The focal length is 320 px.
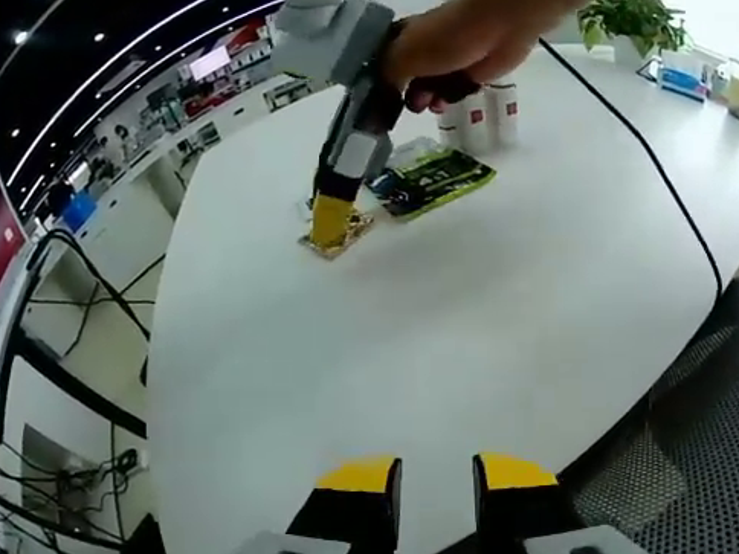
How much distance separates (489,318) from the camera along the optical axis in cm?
18.5

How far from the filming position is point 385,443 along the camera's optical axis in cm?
15.2

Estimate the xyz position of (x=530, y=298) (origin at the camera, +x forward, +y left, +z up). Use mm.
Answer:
(185, -101, -12)

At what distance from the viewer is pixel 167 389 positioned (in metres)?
0.229

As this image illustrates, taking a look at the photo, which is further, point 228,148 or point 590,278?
point 228,148

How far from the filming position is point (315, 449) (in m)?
0.161

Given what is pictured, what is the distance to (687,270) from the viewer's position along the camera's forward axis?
15.3 cm

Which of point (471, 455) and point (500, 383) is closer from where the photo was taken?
point (471, 455)

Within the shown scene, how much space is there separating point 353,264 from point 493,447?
170 mm

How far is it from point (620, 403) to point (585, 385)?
2.3 centimetres

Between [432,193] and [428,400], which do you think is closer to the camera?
[428,400]

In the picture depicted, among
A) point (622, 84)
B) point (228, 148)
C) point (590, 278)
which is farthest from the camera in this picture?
point (228, 148)

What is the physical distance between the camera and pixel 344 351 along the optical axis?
0.201m

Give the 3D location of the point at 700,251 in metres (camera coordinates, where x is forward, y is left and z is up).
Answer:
(0.159, -0.265, 0.032)

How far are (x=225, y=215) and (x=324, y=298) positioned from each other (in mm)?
268

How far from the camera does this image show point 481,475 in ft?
0.265

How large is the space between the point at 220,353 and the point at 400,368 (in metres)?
0.150

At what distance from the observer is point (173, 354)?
0.256 m

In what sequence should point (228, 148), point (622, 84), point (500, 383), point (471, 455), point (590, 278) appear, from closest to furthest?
1. point (471, 455)
2. point (500, 383)
3. point (590, 278)
4. point (622, 84)
5. point (228, 148)

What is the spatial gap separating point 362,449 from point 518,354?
10.1cm

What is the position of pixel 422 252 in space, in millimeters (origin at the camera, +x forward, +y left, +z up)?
(242, -40, 19)

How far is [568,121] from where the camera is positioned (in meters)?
0.362

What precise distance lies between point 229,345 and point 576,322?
9.81 inches
